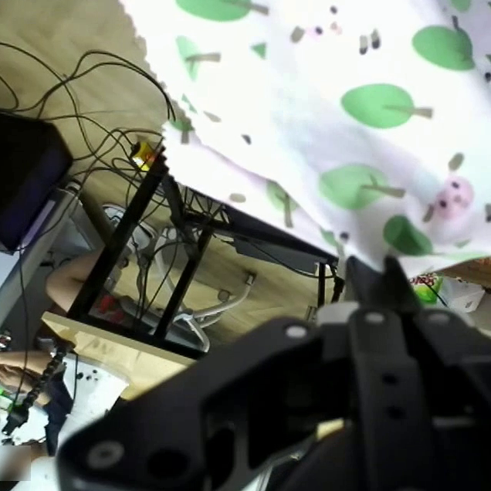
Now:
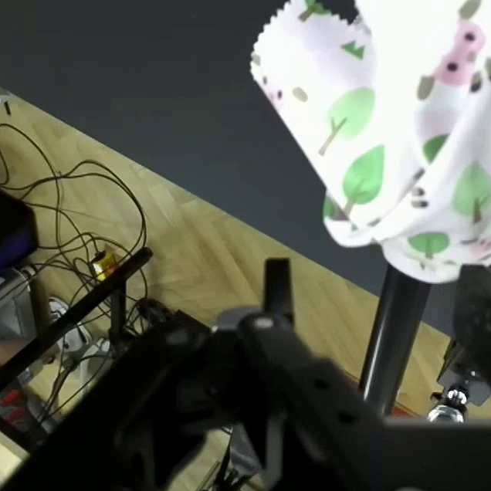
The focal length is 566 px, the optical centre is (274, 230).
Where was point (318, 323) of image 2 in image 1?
hidden
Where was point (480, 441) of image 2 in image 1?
on the gripper
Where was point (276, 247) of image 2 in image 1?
hidden
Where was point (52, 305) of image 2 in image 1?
[107, 212]
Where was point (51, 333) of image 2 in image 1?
[117, 239]
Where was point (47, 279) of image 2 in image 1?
[93, 189]
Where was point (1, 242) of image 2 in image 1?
[37, 165]
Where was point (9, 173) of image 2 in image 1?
[16, 94]
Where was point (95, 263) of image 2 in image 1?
[134, 157]
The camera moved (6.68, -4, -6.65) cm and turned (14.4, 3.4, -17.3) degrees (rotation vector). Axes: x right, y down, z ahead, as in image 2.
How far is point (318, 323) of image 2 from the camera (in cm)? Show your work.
Match in image 1: hidden, so can't triangulate
Depth by eye ≈ 191.5 cm
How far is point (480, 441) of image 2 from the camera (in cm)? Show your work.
Match in image 1: it moves with the camera, so can't triangulate
Depth by eye ≈ 9.3 cm
